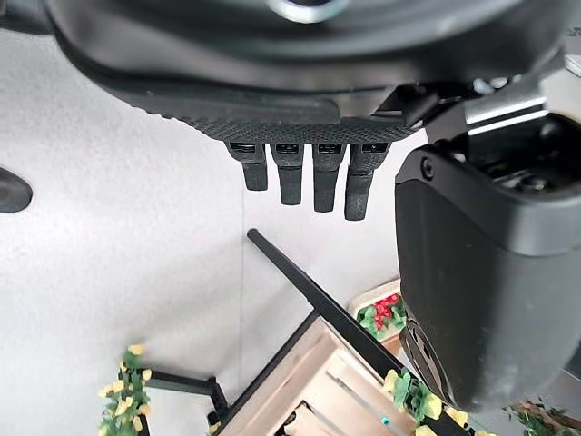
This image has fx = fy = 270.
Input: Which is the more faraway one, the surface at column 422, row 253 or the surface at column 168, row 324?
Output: The surface at column 168, row 324.
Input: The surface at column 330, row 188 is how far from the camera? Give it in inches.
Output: About 6.7 inches.
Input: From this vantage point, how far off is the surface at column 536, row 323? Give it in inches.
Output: About 2.4 inches.
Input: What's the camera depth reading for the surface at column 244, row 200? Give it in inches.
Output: About 26.9 inches.
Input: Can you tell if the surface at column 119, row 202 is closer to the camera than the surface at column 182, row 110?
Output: No.
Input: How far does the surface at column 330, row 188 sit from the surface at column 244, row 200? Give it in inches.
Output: About 21.3 inches.
